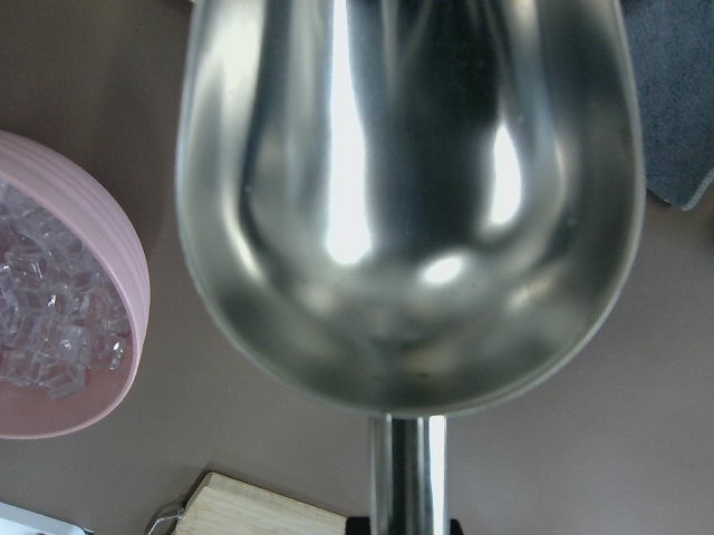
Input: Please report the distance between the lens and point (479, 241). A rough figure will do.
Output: 5 inches
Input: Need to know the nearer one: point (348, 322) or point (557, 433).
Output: point (348, 322)
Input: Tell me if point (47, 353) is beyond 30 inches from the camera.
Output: nope
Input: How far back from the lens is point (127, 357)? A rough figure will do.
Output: 13 inches
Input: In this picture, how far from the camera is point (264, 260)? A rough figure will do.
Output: 5 inches
